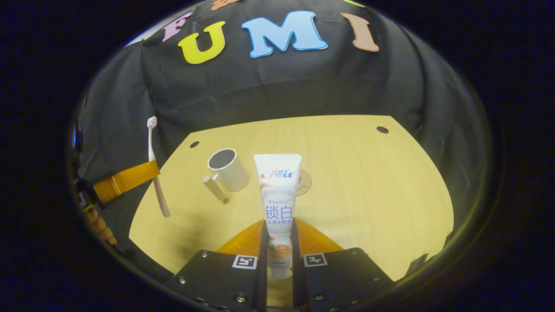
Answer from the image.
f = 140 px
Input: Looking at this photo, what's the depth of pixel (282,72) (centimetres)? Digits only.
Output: 50.8
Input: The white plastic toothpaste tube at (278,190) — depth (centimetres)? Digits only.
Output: 11.1
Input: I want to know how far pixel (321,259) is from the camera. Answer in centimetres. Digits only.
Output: 6.1
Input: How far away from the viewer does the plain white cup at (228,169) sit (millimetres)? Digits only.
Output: 276
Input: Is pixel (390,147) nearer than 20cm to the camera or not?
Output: no
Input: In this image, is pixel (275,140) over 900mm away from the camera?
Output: no
